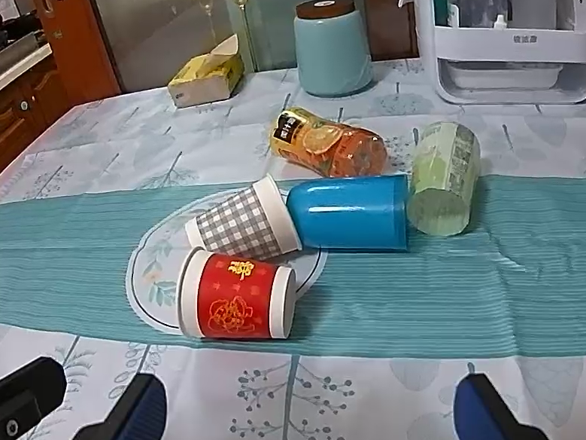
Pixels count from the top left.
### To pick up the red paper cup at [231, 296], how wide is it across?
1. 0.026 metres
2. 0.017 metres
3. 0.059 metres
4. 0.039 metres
3. 0.059 metres

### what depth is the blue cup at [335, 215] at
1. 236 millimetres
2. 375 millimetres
2. 375 millimetres

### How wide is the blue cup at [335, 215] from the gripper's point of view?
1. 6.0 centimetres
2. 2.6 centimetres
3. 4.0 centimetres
1. 6.0 centimetres

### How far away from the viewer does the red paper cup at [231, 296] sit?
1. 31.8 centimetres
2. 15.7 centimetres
1. 31.8 centimetres

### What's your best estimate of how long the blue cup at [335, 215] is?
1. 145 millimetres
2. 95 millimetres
2. 95 millimetres

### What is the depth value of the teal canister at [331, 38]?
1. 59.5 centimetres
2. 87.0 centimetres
1. 59.5 centimetres

